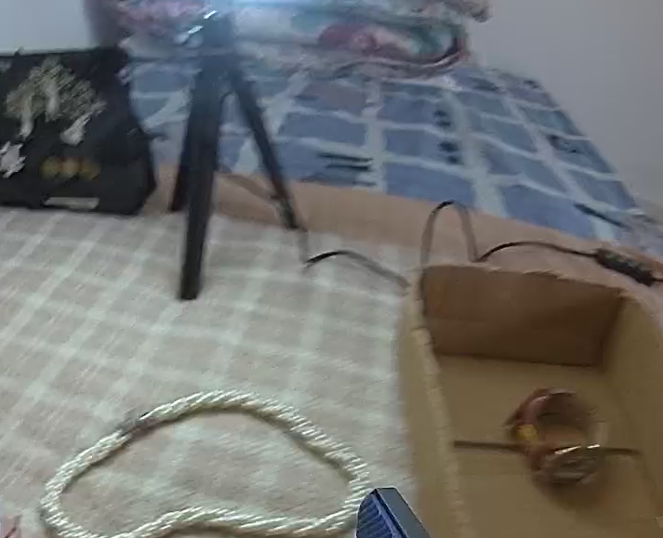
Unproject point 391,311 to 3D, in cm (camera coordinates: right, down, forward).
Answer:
(4.2, 2.9, 40.3)

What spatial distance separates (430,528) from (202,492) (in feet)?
0.359

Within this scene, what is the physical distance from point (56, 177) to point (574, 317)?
0.424 metres

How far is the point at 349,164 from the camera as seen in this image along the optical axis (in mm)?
673

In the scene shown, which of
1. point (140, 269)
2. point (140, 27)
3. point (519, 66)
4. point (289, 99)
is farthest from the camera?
point (519, 66)

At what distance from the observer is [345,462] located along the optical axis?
27.6 cm

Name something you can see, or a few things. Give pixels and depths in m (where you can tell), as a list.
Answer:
- cardboard box (515, 321): 0.360 m
- twisted pearl necklace (208, 479)

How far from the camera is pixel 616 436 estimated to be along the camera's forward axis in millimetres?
320

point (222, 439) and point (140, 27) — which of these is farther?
point (140, 27)

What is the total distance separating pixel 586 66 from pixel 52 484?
1629 millimetres

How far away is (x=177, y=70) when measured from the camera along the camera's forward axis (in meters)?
1.004

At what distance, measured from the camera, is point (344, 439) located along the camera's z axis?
29.7 cm

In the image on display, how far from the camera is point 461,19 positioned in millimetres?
1017

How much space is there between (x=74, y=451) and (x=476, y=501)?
0.207 meters

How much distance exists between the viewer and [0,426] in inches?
10.26

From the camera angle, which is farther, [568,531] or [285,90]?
[285,90]

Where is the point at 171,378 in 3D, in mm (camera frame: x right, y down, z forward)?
(-91, 63, 315)

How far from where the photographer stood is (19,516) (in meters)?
0.217
